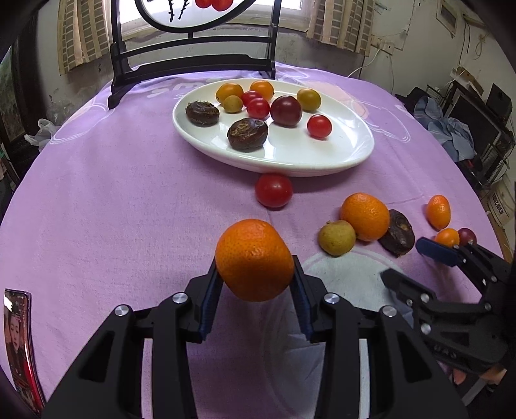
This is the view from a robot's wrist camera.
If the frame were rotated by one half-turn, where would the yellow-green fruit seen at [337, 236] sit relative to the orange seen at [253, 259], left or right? Left.
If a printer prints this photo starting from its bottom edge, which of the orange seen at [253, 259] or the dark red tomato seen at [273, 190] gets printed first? The orange.
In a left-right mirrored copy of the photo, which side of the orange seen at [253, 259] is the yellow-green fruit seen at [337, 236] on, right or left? Left.
